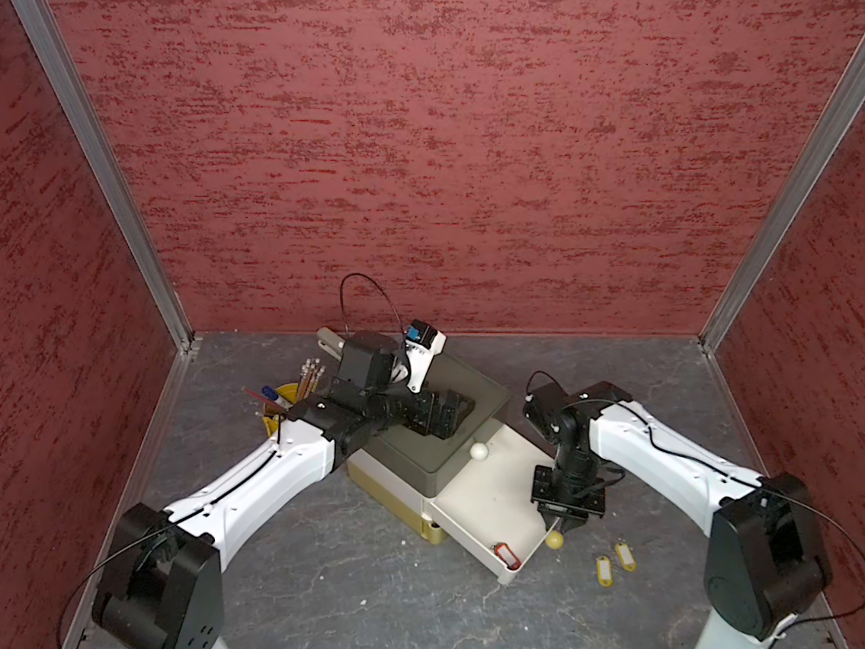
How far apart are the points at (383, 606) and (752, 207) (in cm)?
96.8
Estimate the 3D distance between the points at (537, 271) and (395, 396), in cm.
55.0
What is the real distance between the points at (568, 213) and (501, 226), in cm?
12.5
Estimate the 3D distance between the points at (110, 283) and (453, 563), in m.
0.79
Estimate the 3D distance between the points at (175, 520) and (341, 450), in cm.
19.5
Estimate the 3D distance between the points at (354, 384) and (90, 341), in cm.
56.0
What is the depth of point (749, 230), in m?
1.06
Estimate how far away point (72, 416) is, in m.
0.88
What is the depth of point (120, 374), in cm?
102.5
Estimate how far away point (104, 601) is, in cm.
46.7
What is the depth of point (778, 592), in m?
0.48
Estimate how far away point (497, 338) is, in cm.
123.8
